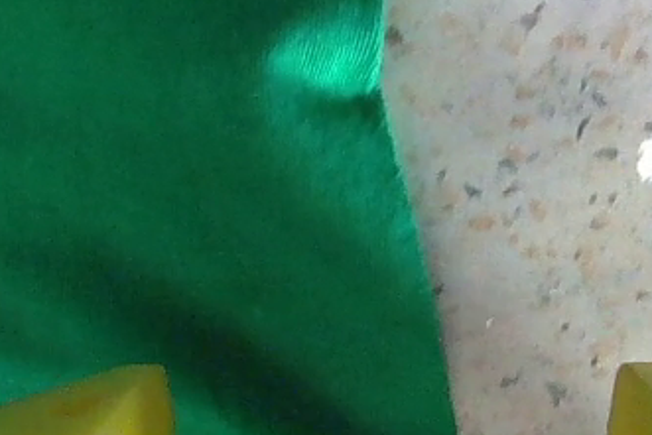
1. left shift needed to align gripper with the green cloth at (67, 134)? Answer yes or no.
yes
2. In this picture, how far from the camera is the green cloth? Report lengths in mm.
It's roughly 122 millimetres from the lens.
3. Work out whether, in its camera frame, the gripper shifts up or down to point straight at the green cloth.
Up in the wrist-cam view.
